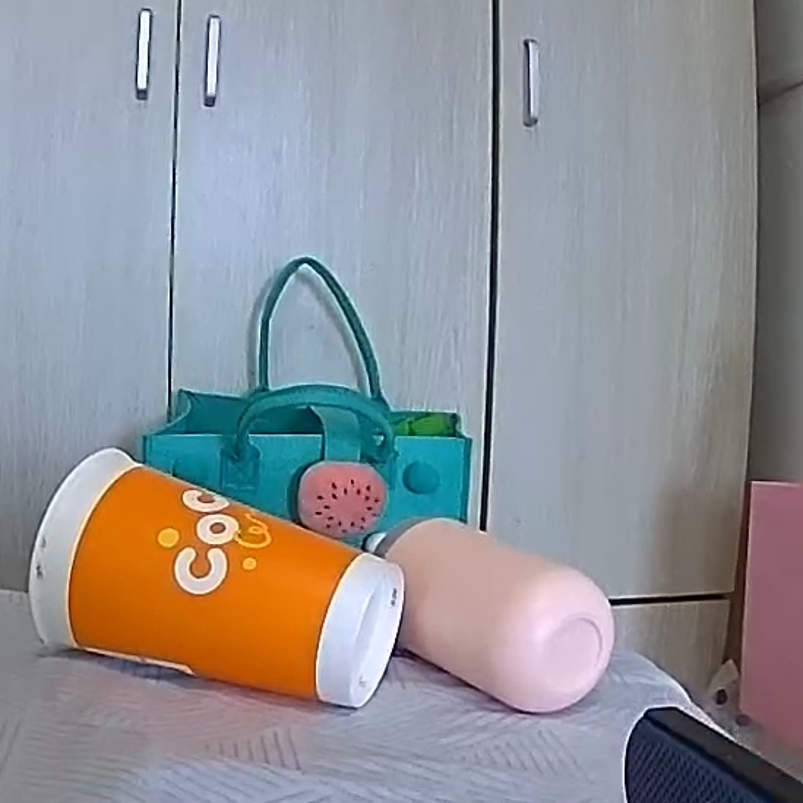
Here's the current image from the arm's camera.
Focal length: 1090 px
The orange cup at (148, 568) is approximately 7 centimetres in width.
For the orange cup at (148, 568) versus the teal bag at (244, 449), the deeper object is the teal bag.
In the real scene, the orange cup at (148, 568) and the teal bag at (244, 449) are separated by 54 centimetres, point to point.
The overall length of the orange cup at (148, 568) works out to 15 centimetres.
